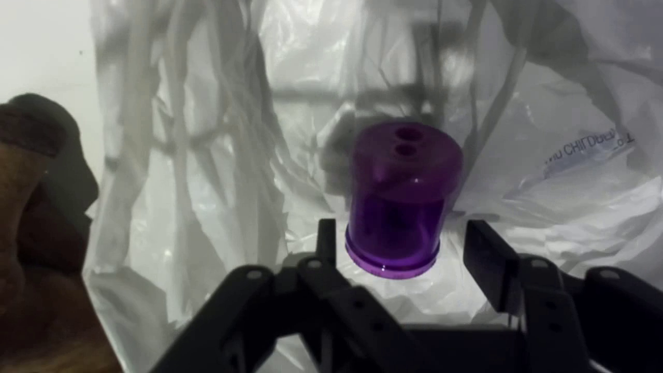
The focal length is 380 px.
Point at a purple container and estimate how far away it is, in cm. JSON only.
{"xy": [406, 154], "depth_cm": 15.2}
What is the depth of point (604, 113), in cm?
15.6
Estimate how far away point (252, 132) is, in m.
0.168
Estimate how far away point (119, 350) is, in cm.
15.4
